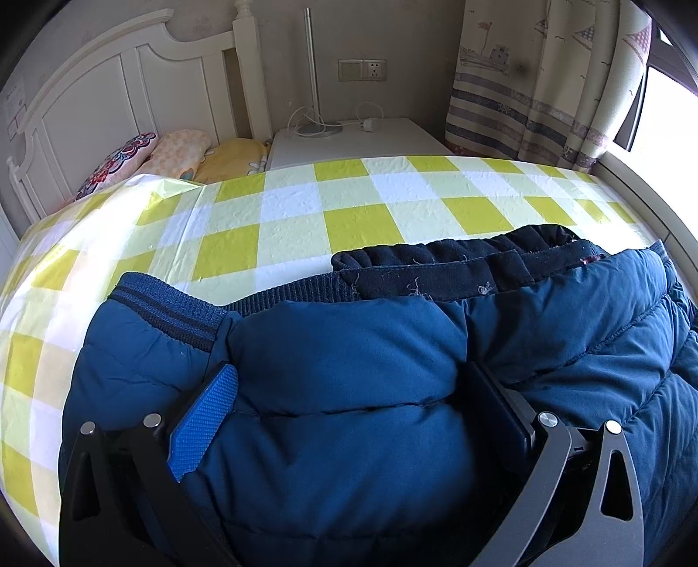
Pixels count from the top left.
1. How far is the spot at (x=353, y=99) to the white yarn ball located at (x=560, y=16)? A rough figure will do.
I don't see a white yarn ball.
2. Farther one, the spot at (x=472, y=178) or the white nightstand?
The white nightstand is farther.
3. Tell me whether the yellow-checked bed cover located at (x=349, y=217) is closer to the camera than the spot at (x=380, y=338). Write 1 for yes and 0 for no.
0
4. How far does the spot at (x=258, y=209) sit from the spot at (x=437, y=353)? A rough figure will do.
About 8 inches.
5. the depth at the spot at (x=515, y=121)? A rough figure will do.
Approximately 22 inches.
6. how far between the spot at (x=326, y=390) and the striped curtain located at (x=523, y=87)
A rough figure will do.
33 inches or so.
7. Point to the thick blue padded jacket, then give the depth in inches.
(x=567, y=339), 4 inches
